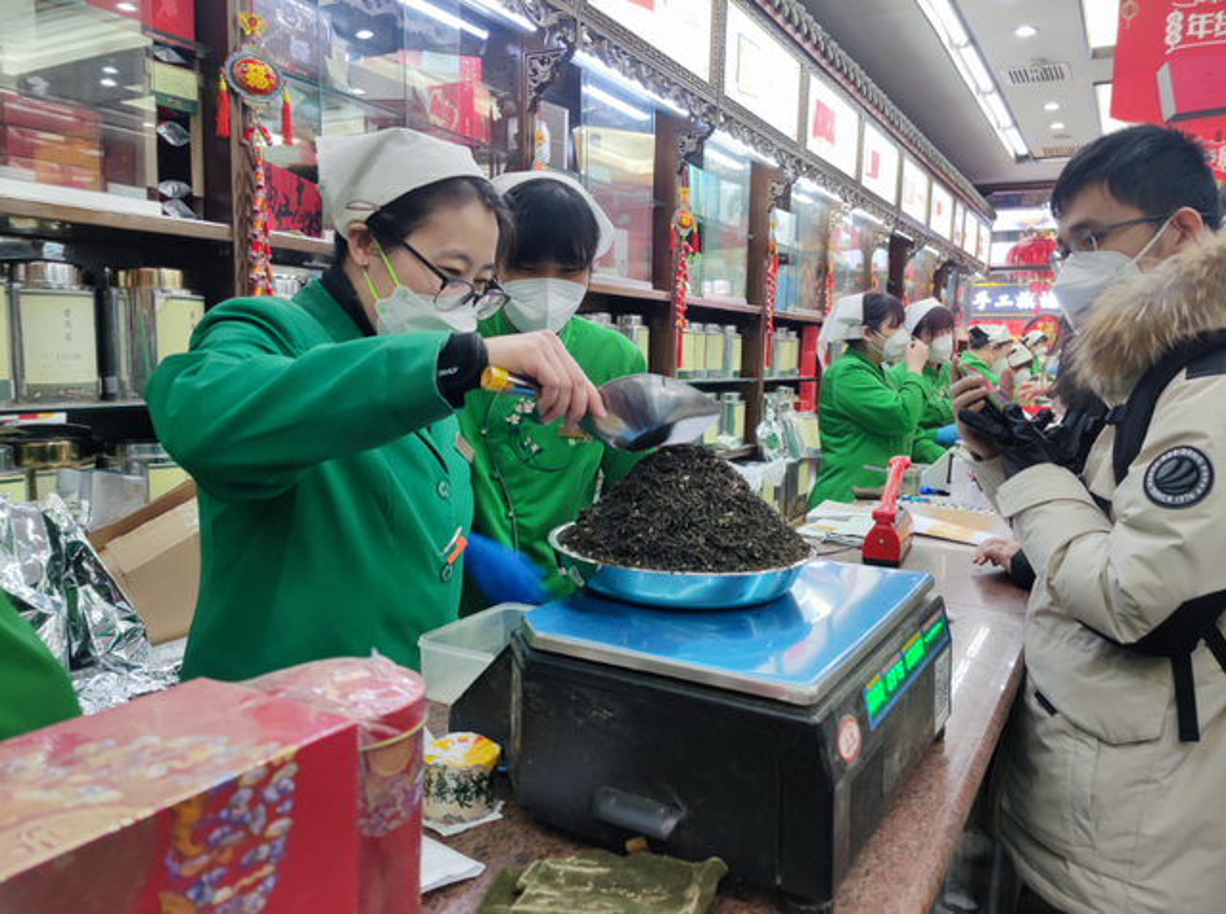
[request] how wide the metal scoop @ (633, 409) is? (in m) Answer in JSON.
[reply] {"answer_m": 0.10}
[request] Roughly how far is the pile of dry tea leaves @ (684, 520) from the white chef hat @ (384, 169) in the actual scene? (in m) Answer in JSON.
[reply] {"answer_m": 0.65}
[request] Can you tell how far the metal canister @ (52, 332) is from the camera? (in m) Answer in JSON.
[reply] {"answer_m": 2.00}
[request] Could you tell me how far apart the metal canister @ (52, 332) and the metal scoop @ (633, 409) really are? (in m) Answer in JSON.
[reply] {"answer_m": 1.32}
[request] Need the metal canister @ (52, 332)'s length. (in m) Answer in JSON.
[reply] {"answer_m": 0.27}
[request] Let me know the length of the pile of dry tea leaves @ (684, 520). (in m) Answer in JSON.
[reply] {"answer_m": 0.29}
